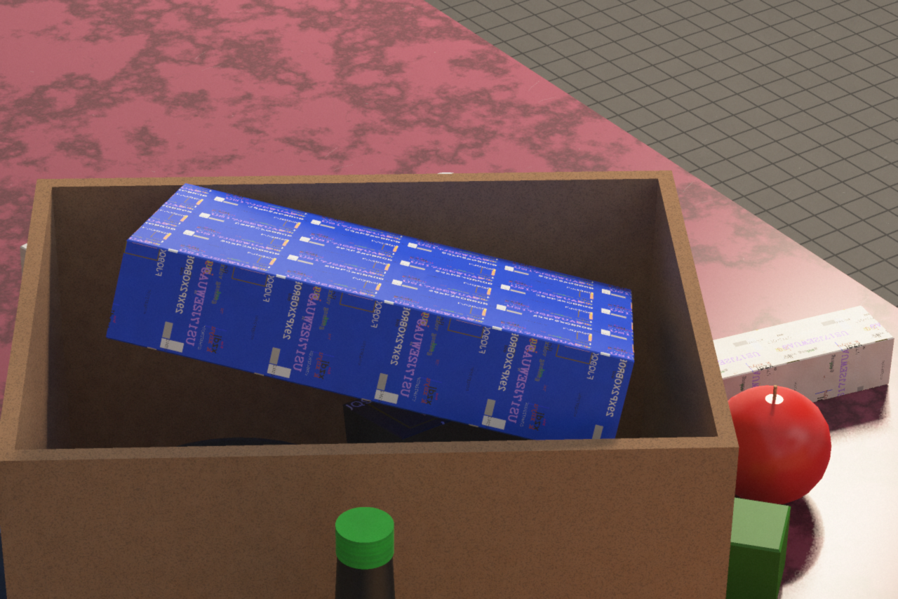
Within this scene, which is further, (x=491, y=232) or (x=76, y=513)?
(x=491, y=232)

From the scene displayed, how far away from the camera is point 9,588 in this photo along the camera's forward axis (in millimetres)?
1490

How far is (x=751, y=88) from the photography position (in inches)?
141.20

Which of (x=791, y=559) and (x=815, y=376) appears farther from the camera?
(x=815, y=376)

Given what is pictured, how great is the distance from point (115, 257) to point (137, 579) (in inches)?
11.52

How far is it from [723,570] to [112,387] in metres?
0.47

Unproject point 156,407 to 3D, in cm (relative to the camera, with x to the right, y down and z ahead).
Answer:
(-19.3, 7.1, 178.1)

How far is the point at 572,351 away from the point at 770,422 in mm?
297

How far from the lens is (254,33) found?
2349 millimetres

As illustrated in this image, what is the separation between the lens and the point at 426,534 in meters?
1.49

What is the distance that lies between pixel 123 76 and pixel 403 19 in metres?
0.26

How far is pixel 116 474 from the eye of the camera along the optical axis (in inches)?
57.15

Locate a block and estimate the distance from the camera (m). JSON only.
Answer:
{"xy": [757, 549], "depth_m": 1.669}

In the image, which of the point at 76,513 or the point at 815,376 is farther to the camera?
the point at 815,376

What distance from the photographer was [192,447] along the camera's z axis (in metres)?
1.46

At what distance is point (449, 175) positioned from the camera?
67.17 inches

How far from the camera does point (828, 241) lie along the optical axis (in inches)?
128.36

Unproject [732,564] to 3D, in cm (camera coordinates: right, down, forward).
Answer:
(17.6, 16.5, 167.9)
